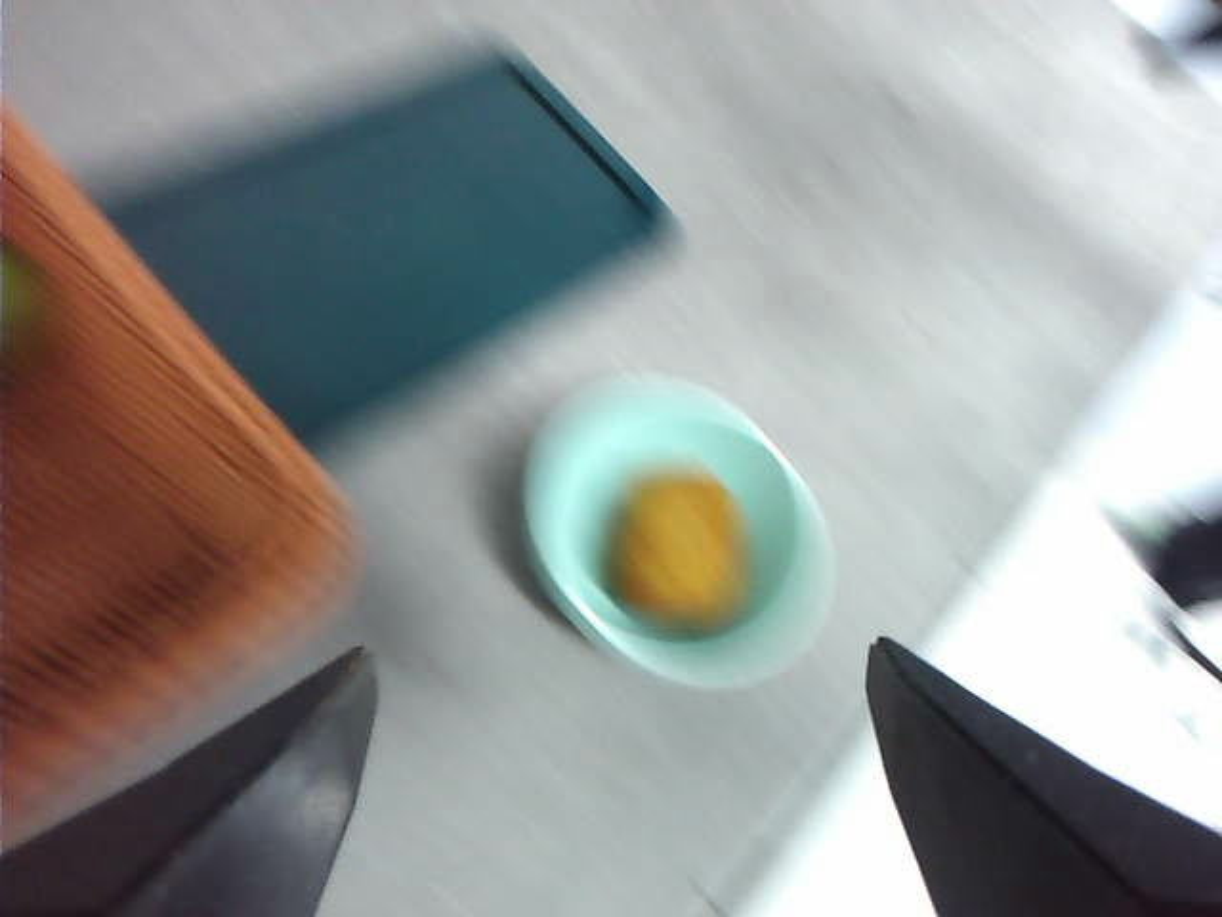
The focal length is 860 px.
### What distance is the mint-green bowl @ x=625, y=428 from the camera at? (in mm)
Close to 405mm.

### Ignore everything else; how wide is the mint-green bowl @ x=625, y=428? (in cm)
Roughly 15.8cm.

